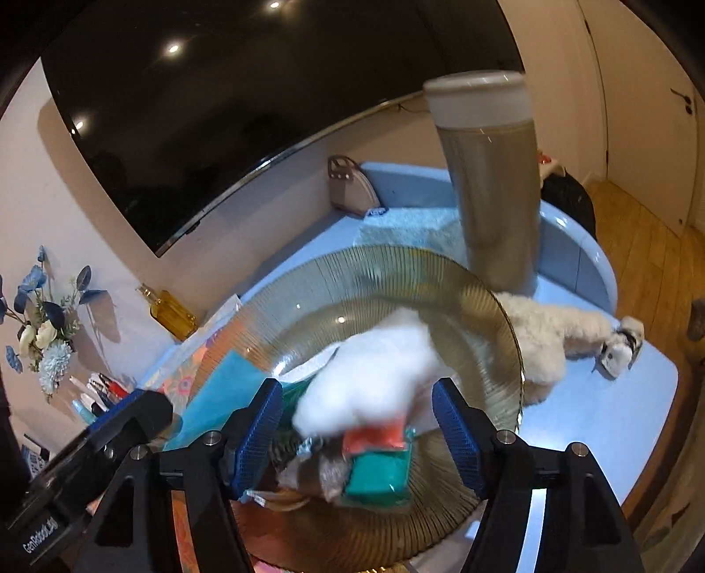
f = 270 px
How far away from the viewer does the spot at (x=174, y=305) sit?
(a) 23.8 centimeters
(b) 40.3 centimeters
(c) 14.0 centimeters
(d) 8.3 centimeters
b
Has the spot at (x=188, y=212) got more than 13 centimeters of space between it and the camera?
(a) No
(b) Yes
b
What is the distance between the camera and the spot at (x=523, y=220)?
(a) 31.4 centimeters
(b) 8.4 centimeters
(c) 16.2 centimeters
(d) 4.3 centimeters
c
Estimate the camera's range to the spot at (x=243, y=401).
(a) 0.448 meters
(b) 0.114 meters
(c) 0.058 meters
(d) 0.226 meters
d
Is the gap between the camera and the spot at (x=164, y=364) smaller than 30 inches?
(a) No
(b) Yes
b
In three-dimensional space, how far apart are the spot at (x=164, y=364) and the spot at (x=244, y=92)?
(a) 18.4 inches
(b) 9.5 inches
a
